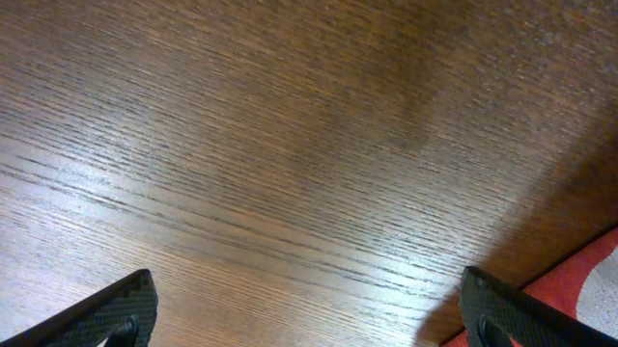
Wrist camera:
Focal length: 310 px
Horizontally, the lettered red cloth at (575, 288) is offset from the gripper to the right.
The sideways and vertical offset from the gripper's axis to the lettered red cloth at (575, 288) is 11 centimeters to the right and 2 centimeters down.
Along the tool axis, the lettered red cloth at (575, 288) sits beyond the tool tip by 2 centimeters.
